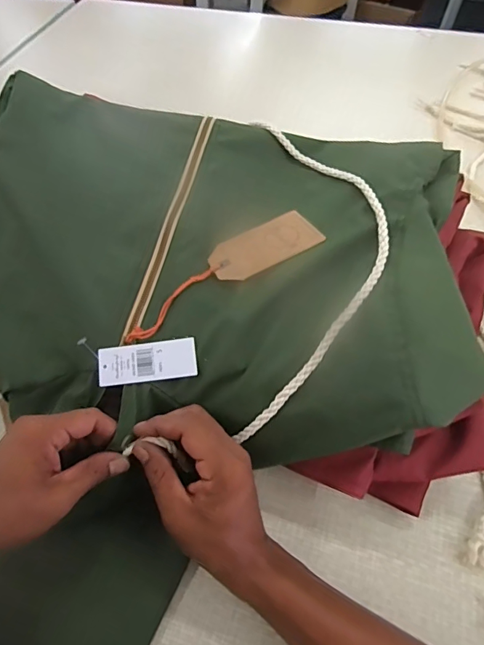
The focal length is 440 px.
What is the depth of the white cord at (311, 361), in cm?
39.2
